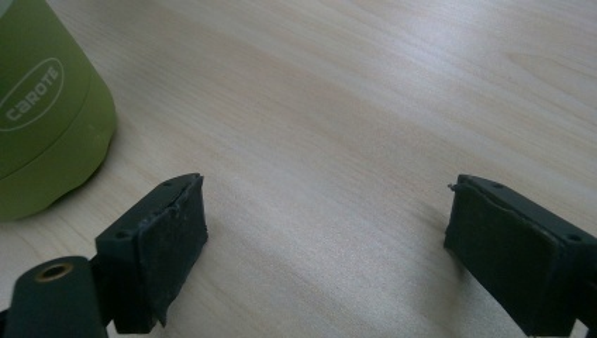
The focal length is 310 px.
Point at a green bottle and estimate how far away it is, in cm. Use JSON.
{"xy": [57, 103], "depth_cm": 8.6}
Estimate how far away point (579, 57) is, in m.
0.14
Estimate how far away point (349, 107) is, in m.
0.13
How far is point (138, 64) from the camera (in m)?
0.14
